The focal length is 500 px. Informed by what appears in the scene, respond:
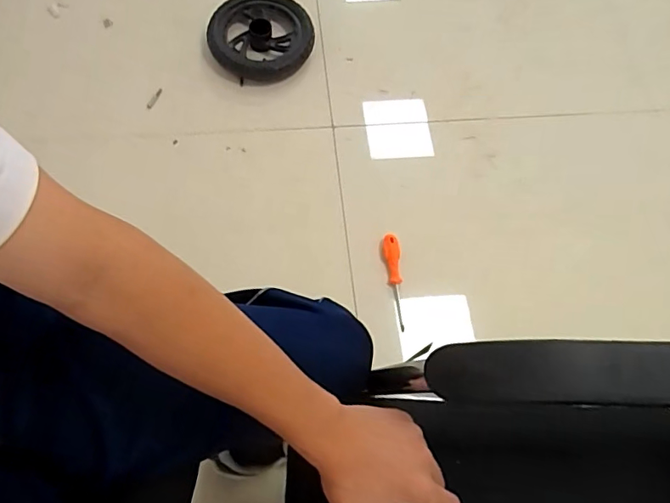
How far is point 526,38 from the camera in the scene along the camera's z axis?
1.431 metres

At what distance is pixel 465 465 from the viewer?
0.540 metres

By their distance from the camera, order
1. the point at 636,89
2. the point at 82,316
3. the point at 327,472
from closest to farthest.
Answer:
the point at 82,316 < the point at 327,472 < the point at 636,89

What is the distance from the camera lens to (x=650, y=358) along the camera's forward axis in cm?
39.1

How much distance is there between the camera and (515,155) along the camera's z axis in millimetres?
1206

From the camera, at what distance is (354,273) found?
1100 mm

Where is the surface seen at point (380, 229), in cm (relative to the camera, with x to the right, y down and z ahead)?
(9.7, -5.0, 113.4)

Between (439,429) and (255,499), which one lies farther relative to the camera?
(255,499)

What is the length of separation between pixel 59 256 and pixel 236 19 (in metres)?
1.138

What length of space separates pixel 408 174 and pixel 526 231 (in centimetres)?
28.5

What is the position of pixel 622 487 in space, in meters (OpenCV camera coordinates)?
(0.292, 0.241, 0.567)

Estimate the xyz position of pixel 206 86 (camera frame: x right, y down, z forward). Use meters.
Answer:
(-0.321, -0.412, 1.194)

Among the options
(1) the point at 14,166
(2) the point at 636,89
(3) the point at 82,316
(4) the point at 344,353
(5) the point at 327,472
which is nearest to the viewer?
(1) the point at 14,166

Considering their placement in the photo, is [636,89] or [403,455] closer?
[403,455]

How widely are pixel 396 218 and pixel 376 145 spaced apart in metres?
0.198

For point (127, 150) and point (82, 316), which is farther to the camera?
point (127, 150)

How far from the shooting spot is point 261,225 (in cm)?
110.3

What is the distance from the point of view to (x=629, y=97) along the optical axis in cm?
132.5

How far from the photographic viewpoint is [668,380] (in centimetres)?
38.5

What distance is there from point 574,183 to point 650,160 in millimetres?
213

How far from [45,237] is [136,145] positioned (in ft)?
3.096

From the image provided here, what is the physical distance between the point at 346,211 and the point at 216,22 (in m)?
0.571

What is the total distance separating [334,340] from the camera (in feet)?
1.718
